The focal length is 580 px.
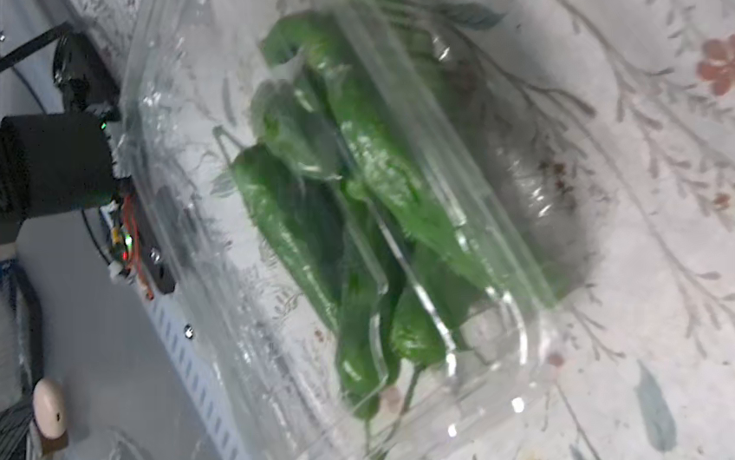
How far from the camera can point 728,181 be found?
0.14 m

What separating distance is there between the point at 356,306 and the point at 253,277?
146 millimetres

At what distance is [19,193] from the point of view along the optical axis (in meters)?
0.39

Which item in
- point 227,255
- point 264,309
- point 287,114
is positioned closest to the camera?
point 287,114

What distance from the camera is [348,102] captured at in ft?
0.62

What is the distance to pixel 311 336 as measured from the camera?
307 millimetres

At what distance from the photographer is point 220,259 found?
1.202 feet

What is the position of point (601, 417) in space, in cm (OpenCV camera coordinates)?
(7.6, 5.6, 18.1)

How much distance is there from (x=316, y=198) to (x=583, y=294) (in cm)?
10.0

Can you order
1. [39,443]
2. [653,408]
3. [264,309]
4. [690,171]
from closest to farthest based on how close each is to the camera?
[690,171]
[653,408]
[264,309]
[39,443]

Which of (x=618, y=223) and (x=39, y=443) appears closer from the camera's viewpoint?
(x=618, y=223)

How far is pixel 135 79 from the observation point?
1.338 feet

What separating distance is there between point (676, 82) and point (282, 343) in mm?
245

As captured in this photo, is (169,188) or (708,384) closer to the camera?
(708,384)

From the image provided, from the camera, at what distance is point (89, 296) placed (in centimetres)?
57.8

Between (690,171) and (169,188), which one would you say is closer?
(690,171)

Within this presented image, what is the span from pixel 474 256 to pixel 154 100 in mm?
295

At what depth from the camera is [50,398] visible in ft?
2.25

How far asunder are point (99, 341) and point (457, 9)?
0.50 meters

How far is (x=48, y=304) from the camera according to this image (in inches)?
27.37

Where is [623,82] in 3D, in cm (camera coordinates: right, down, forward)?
(7.2, -3.9, 15.4)

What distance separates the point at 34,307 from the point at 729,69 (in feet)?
2.47

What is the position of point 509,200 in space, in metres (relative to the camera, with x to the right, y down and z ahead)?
(0.049, -0.009, 0.193)
